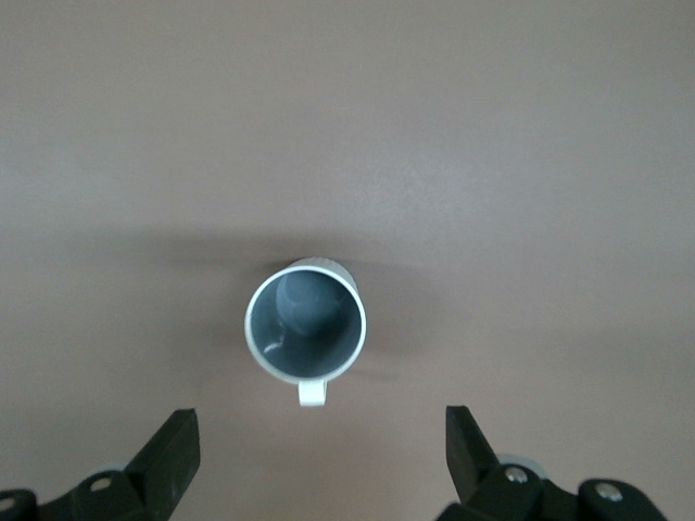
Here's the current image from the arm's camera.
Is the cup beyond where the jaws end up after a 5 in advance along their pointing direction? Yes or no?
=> Yes.
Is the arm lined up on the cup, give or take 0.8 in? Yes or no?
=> No.
